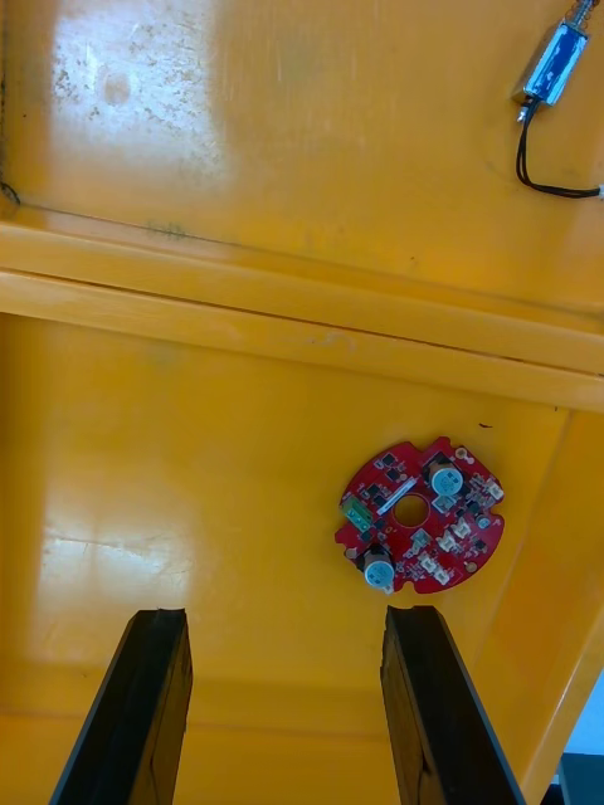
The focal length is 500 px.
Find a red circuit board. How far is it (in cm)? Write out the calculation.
Position in the image: (456, 535)
Edges: (382, 557), (477, 461)
Size in pixels = sqrt((477 - 382)^2 + (557 - 461)^2) = 135 px
Physical size ≈ 7.5 cm
Distance from the camera = focal length * physical size / size in pixels = 500 * 7.5 / 135 = 27.8 cm
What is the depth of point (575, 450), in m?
0.269
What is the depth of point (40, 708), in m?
0.318
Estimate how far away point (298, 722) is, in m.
0.332
